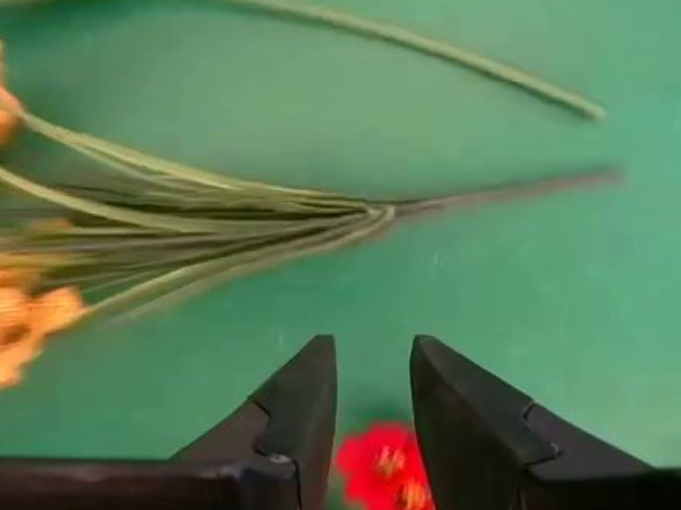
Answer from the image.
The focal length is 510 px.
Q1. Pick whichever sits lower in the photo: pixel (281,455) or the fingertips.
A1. Pixel (281,455).

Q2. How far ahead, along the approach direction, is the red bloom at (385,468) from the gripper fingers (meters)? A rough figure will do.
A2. 0.06 meters.

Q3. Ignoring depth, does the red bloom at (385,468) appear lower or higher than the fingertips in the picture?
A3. Lower.

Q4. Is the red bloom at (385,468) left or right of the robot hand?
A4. Right.

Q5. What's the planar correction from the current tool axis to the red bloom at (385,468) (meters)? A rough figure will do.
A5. Right 0.02 meters and down 0.08 meters.

